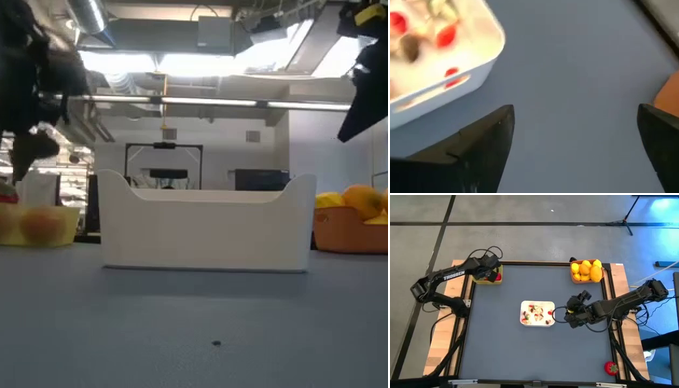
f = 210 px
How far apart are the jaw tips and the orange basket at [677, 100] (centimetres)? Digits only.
21.4
